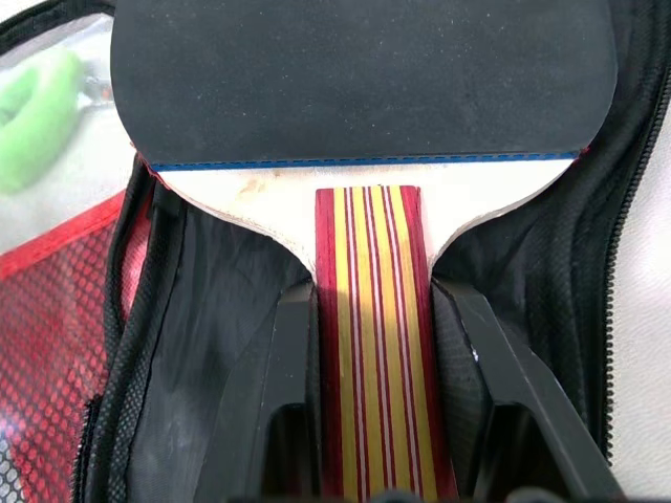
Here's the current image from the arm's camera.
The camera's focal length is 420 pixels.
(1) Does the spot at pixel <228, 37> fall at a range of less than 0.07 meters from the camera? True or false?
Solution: False
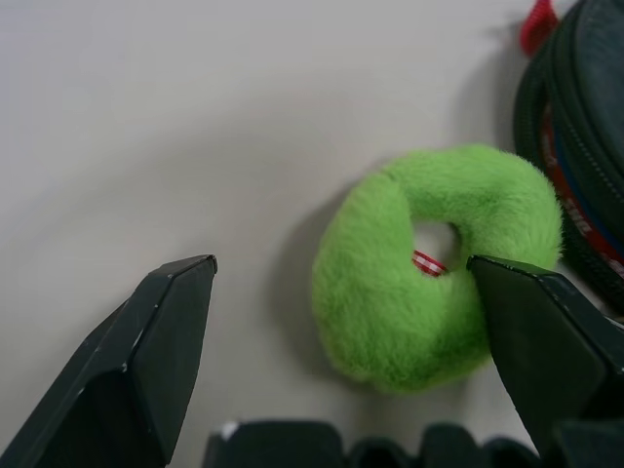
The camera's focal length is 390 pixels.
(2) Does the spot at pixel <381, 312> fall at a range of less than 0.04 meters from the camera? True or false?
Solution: False
